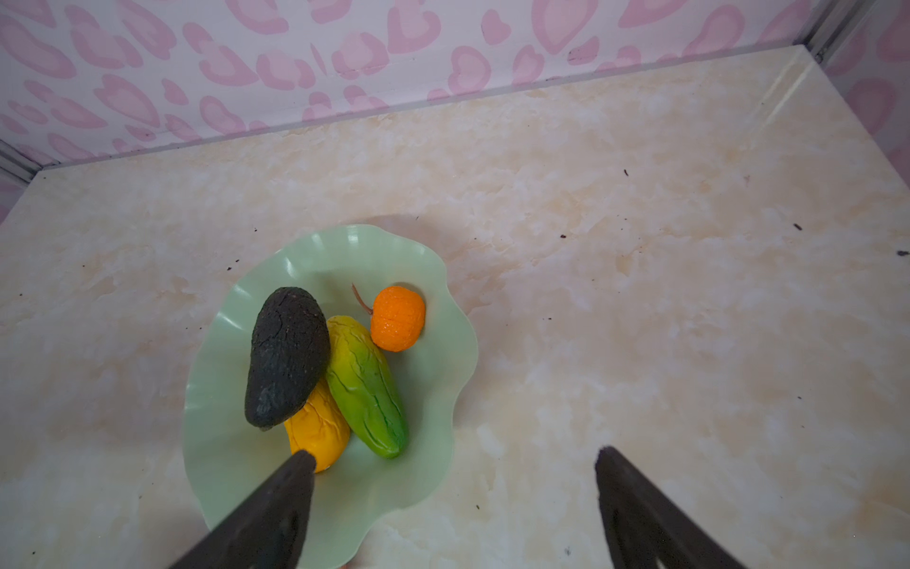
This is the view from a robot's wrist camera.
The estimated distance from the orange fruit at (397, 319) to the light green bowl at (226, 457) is 0.16 m.
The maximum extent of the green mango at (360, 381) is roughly 0.11 m.
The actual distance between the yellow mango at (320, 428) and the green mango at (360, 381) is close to 0.04 m.
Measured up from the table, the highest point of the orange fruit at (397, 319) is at 0.05 m.
